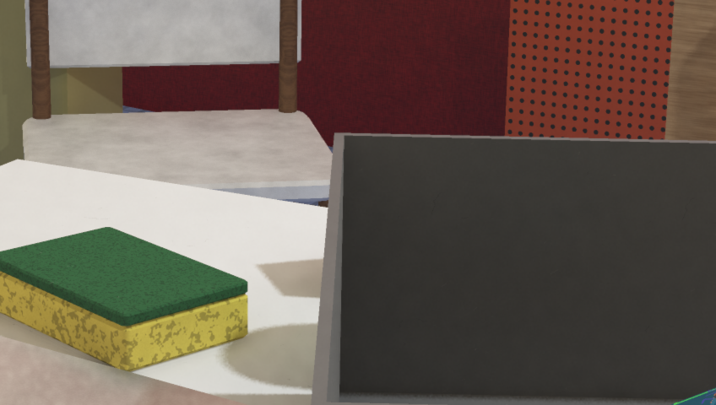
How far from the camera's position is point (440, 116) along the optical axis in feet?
14.22

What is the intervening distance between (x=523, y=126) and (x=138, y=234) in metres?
2.81

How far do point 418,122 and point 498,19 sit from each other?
336 millimetres

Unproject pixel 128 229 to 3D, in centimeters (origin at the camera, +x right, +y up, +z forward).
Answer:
(-12.9, -1.5, 106.5)

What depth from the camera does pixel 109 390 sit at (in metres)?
0.81

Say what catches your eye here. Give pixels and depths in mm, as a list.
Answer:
- sponge (122, 298): 868 mm

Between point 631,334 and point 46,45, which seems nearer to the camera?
point 631,334

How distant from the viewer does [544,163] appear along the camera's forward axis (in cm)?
80.2

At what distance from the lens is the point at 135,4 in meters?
2.86

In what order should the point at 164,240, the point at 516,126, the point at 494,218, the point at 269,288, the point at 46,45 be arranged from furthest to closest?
the point at 516,126
the point at 46,45
the point at 164,240
the point at 269,288
the point at 494,218

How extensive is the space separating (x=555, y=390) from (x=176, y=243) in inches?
11.31

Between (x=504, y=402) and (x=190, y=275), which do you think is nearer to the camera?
(x=504, y=402)

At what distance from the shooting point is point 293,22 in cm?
290.4

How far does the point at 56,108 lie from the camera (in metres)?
2.92

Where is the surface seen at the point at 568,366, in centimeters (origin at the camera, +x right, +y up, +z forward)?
(9.3, -7.2, 82.8)

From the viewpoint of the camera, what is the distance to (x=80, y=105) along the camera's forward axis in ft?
9.66

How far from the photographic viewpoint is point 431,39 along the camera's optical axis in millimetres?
4298

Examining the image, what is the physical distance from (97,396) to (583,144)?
23.2 cm
